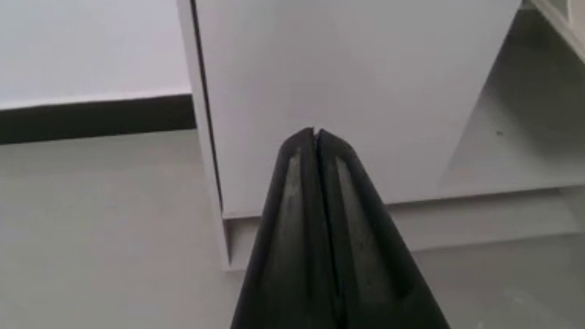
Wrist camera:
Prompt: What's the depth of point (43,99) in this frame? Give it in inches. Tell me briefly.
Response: Point (43,99) has a depth from the camera of 30.7 in.

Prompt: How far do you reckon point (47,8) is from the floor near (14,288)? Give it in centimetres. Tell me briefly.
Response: The direct distance between point (47,8) and the floor near (14,288) works out to 38.9 cm.

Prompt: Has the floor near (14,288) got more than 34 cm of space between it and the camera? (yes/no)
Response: Yes

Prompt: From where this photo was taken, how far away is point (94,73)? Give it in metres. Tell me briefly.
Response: In camera coordinates, point (94,73) has a depth of 0.758 m.

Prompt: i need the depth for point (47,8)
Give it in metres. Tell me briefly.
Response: Along the camera's viewing axis, point (47,8) is 0.668 m out.

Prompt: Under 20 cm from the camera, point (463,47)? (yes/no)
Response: No

